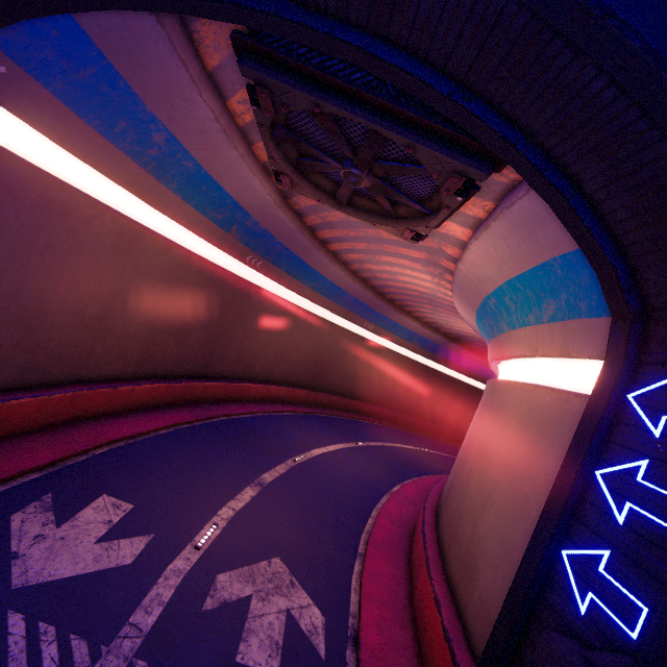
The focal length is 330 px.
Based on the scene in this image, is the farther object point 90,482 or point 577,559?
point 90,482

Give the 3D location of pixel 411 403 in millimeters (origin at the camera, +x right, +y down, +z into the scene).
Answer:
(9371, 8490, 40250)

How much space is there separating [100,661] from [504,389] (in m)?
12.2

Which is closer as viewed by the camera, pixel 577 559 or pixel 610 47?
pixel 610 47

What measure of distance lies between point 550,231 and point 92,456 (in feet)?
47.8

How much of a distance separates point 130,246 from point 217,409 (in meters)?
10.5

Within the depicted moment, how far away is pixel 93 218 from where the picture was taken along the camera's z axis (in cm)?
1041

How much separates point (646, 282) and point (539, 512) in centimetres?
513

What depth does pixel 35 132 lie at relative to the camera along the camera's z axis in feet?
27.2

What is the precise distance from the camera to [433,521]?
1348 cm

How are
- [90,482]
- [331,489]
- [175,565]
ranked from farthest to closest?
[331,489] > [90,482] > [175,565]

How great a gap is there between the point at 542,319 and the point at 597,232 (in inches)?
155

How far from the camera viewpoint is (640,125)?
169 inches

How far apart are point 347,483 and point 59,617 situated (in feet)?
41.9

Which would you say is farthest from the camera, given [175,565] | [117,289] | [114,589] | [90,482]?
[117,289]

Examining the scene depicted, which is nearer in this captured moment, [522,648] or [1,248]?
[522,648]

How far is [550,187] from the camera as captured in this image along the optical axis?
5707mm

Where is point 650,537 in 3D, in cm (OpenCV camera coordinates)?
(430, 276, 452)

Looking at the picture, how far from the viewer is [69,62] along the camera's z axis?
7152 mm

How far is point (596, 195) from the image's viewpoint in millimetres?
5449

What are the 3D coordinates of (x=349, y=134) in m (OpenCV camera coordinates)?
(0.40, -4.91, 8.24)

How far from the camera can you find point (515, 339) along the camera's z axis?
1111cm

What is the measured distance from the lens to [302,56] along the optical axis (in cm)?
643
